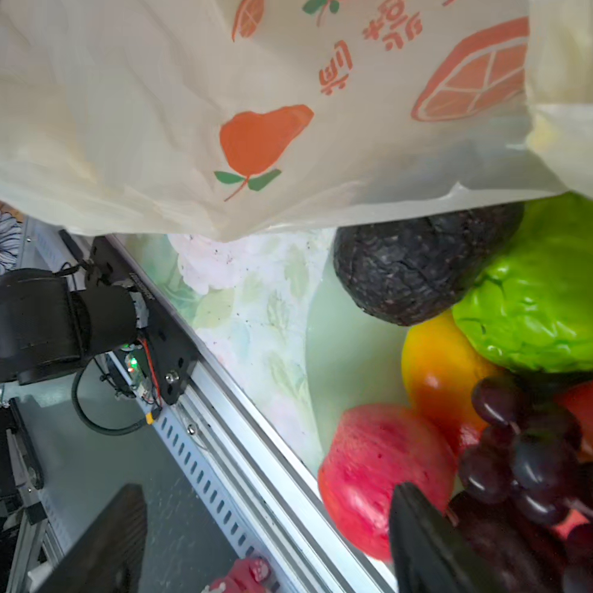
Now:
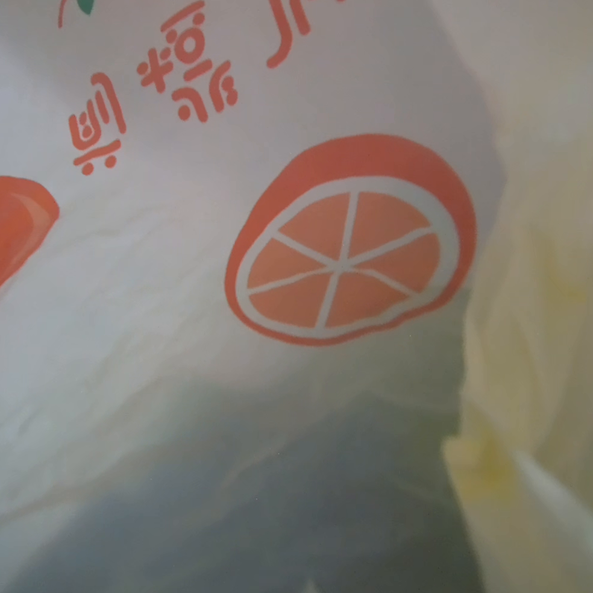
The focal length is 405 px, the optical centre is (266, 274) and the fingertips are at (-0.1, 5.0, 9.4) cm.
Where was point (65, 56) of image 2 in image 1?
[319, 40]
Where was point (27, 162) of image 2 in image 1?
[295, 97]
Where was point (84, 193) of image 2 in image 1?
[327, 103]
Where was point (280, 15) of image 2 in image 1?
out of view
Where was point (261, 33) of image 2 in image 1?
out of view
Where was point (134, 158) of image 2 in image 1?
[357, 79]
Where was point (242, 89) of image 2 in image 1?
[425, 23]
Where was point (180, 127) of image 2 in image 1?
[386, 54]
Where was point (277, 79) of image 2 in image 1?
[448, 11]
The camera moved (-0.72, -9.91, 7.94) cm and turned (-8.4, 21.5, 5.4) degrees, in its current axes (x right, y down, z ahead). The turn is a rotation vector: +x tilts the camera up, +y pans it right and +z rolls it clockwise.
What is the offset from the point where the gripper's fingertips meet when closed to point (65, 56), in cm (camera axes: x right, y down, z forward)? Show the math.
Match in image 1: (319, 40)
Lens distortion: small, but non-square pixels can throw off triangulation
Estimated depth ≈ 15.9 cm
Right of the camera ≈ -7.9 cm
Down from the camera ≈ -8.0 cm
Offset = (right, down, depth) - fingertips = (-7.9, -8.0, 15.9) - (-0.1, 5.0, 9.4) = (-7.8, -13.0, 6.5) cm
Between the fingers? no
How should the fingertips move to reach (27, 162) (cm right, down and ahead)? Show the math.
Match in image 1: (295, 97)
Lens distortion: small, but non-square pixels can throw off triangulation
Estimated depth ≈ 15.4 cm
Right of the camera ≈ -9.1 cm
Down from the camera ≈ -4.0 cm
Offset = (right, down, depth) - fingertips = (-9.1, -4.0, 15.4) - (-0.1, 5.0, 9.4) = (-9.0, -9.0, 6.0) cm
Between the fingers? no
